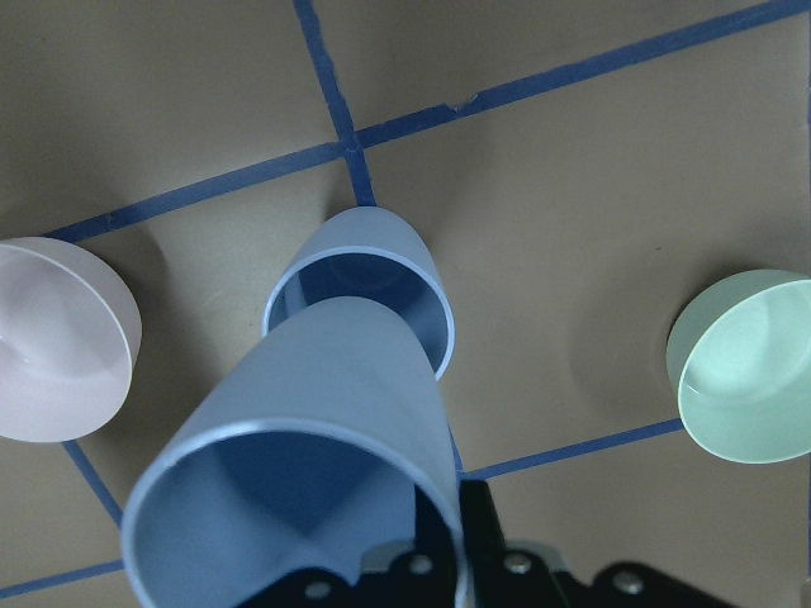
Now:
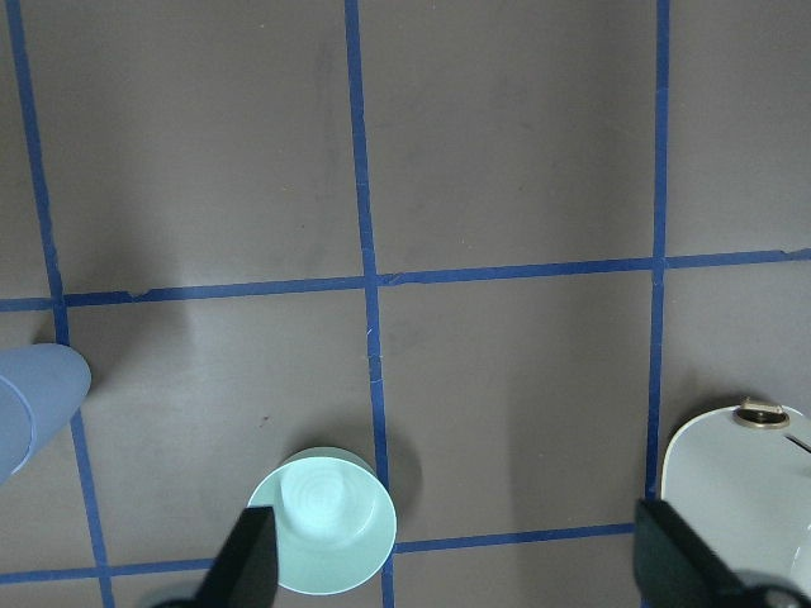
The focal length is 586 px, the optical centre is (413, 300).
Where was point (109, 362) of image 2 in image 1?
[437, 217]
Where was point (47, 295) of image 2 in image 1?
[333, 138]
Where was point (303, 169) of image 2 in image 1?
out of view
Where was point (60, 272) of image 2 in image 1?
[345, 100]
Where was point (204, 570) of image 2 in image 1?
[585, 454]
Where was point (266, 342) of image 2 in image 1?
[657, 135]
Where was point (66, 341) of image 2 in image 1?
[371, 200]
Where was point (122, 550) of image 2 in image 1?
[482, 450]
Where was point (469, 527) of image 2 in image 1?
out of view
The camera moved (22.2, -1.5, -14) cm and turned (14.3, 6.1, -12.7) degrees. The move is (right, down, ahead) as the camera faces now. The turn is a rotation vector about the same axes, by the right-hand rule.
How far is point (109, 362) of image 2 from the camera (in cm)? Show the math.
Match in image 1: (437, 217)
Lens distortion: small
Corrected for the turn = (437, 217) rotated by (-14.3, -6.1, 12.7) degrees = (376, 363)
Disparity in x = 376 - 109 = 267 px
Pixels from centre = 376 - 413 = -37 px
Depth = (focal length * move right - pixels from centre * move ahead) / disparity = (586 * 22.2 - (-37) * (-14)) / 267 = (13009.2 - 518) / 267 = 12491.2 / 267 = 46.8 cm
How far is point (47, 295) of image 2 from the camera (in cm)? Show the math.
Match in image 1: (333, 138)
Lens distortion: small
Corrected for the turn = (333, 138) rotated by (-14.3, -6.1, 12.7) degrees = (294, 266)
Disparity in x = 294 - 47 = 247 px
Pixels from centre = 294 - 413 = -119 px
Depth = (focal length * move right - pixels from centre * move ahead) / disparity = (586 * 22.2 - (-119) * (-14)) / 247 = (13009.2 - 1666) / 247 = 11343.2 / 247 = 45.9 cm
